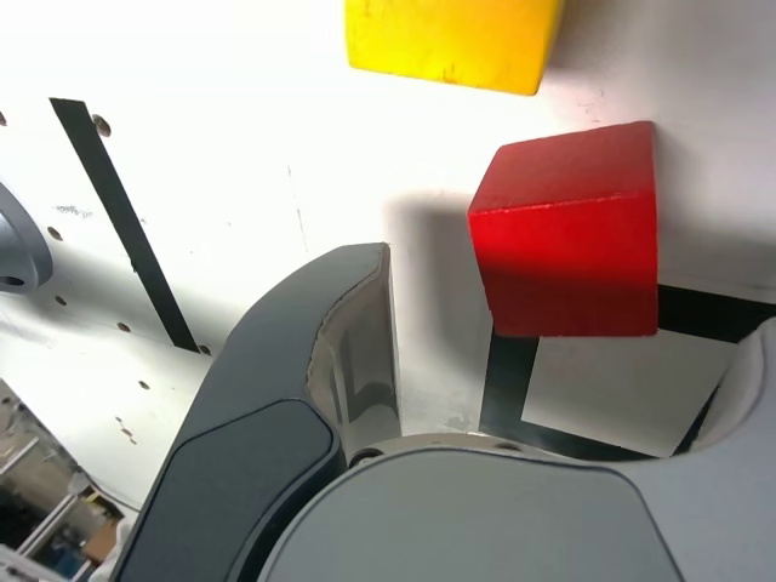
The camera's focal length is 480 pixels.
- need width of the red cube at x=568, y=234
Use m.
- Maybe 0.040 m.
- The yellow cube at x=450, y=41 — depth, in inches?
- 3.5 in from the camera.
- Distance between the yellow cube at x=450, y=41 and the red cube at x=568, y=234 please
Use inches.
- It's about 1.9 in.
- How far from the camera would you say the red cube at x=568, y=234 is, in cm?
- I'd estimate 10.6 cm.
